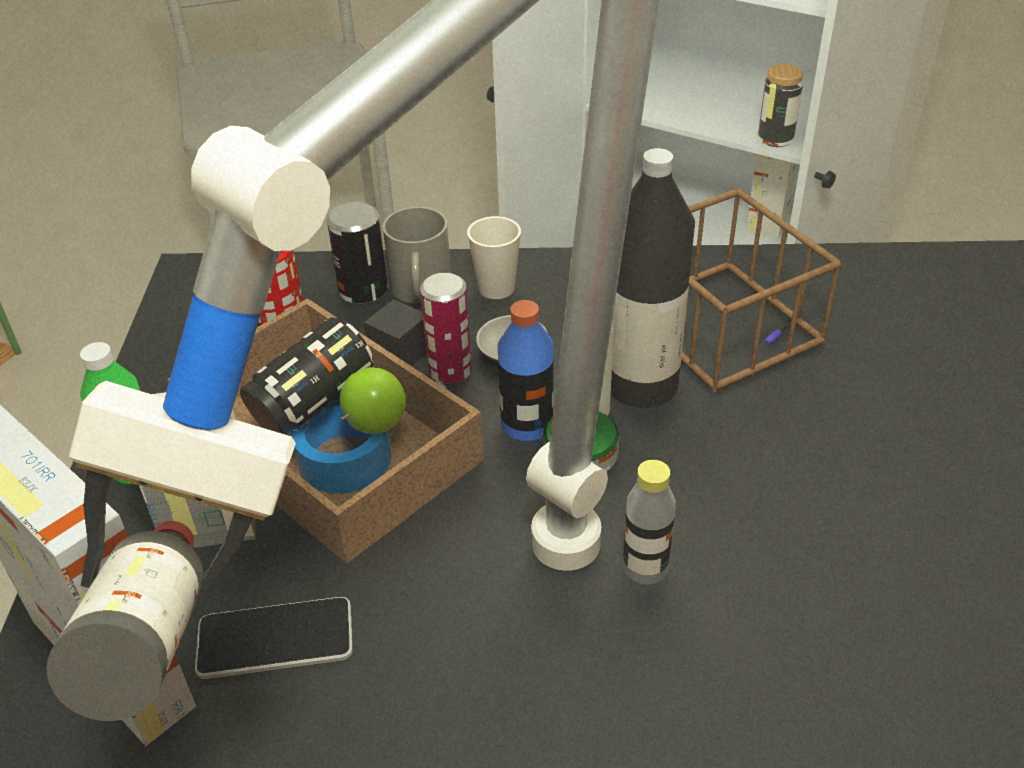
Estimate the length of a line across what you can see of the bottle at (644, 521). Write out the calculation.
Actual size ≈ 4.6 cm
Edge pixels: (625, 519), (673, 524)
Apparent size = √((673 − 625)² + (524 − 519)²) = 48 px
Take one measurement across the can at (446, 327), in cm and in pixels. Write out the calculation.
Actual size ≈ 5.2 cm
Edge pixels: (424, 329), (468, 327)
Apparent size = √((468 − 424)² + (329 − 327)²) = 44 px
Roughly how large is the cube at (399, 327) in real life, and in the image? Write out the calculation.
Actual size ≈ 7.1 cm
Edge pixels: (376, 313), (425, 344)
Apparent size = √((425 − 376)² + (344 − 313)²) = 58 px
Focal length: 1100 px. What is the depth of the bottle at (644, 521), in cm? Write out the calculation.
Distance = focal length × actual size / apparent size = 1100 × 4.6 / 48 = 105.4 cm
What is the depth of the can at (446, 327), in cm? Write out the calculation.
Distance = focal length × actual size / apparent size = 1100 × 5.2 / 44 = 130.0 cm
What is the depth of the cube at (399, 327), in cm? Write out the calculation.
Distance = focal length × actual size / apparent size = 1100 × 7.1 / 58 = 134.7 cm
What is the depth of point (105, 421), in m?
0.647
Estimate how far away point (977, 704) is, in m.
0.990
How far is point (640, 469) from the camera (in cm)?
102.5
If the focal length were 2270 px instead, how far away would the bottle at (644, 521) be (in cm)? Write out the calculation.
Distance = focal length × actual size / apparent size = 2270 × 4.6 / 48 = 217.5 cm
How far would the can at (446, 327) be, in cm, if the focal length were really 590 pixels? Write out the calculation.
Distance = focal length × actual size / apparent size = 590 × 5.2 / 44 = 69.7 cm
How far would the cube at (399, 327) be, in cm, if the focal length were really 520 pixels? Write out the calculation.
Distance = focal length × actual size / apparent size = 520 × 7.1 / 58 = 63.7 cm
